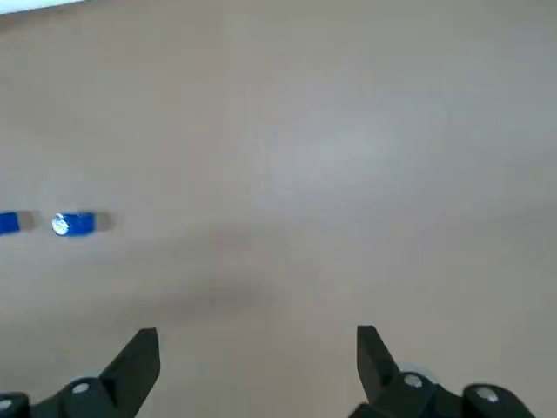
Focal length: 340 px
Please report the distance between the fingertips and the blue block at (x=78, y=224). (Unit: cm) Roughly 40.4 cm.
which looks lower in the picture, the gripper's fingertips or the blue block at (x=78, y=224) The gripper's fingertips.
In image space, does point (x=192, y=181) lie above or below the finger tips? Above.
